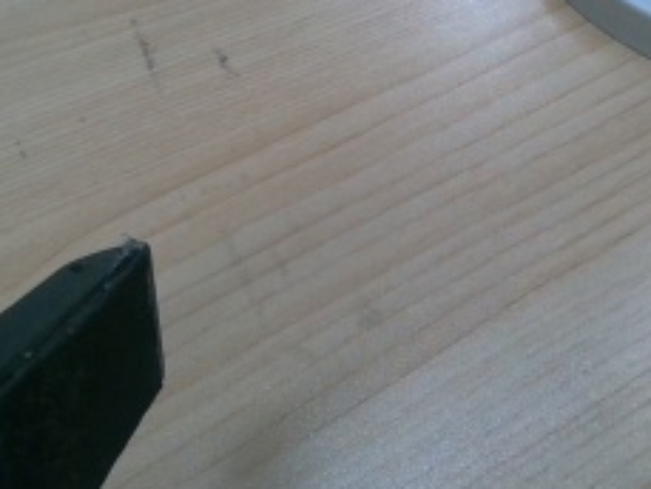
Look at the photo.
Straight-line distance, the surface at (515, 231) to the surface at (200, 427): 8 cm.
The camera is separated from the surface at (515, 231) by 14 cm.
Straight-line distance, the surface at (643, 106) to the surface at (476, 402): 9 cm.
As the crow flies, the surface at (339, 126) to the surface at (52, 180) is 8 cm.
